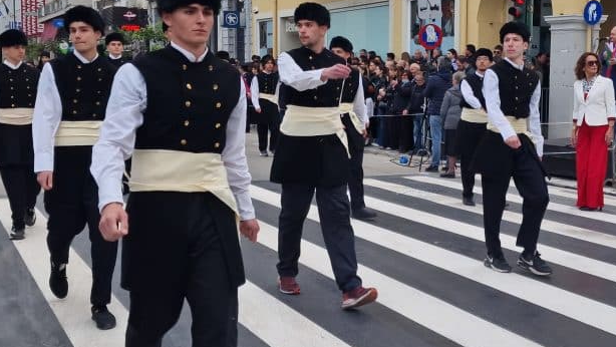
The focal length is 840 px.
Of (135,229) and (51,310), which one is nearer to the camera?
(135,229)

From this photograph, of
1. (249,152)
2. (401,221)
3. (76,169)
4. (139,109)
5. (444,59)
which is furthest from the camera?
(249,152)

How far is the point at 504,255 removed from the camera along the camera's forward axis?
7.24 m

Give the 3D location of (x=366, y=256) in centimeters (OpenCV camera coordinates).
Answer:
(52, 73, 748)

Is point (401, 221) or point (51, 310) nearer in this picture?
point (51, 310)

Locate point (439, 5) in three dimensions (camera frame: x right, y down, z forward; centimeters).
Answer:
(247, -314, 1561)

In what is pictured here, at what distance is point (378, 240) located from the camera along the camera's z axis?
8166 millimetres

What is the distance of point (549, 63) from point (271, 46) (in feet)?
39.7

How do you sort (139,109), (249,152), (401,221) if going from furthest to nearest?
(249,152) > (401,221) > (139,109)

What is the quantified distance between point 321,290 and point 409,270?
94cm

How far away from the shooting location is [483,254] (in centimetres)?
754

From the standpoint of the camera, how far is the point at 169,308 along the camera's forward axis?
12.0 feet

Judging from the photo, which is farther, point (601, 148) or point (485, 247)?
point (601, 148)

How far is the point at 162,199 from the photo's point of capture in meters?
3.61

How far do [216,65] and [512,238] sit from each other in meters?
5.25

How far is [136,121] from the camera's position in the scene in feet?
11.8

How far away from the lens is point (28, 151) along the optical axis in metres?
8.31

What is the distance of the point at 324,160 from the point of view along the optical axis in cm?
598

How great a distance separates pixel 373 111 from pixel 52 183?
485 inches

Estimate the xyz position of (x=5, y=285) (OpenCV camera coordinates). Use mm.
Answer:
(-2309, 853, 6606)

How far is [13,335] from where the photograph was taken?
536 cm

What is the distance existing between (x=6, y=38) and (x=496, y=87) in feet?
15.6

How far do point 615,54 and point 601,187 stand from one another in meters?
4.38
